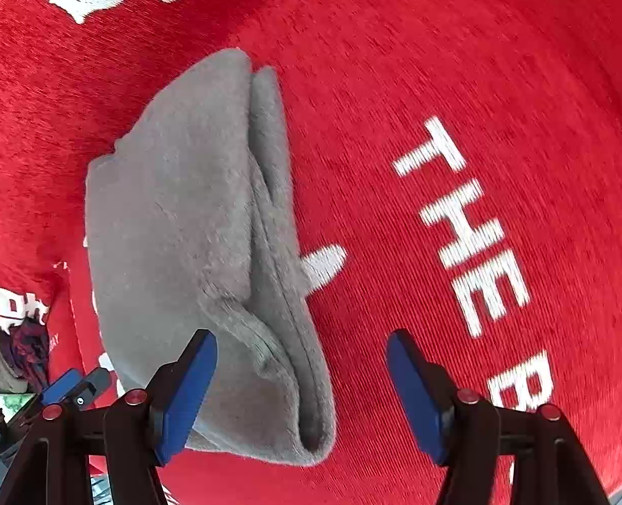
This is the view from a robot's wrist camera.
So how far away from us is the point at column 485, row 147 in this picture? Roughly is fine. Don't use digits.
Thirteen centimetres
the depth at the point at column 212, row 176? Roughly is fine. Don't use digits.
Sixteen centimetres
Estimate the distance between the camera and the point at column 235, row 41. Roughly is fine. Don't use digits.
Twenty-one centimetres
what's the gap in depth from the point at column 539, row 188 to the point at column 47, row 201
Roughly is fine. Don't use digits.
Eighteen centimetres
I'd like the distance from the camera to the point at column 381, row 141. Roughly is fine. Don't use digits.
Sixteen centimetres
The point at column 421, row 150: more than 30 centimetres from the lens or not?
No
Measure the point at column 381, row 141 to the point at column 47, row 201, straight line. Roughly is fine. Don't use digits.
Forty-one centimetres
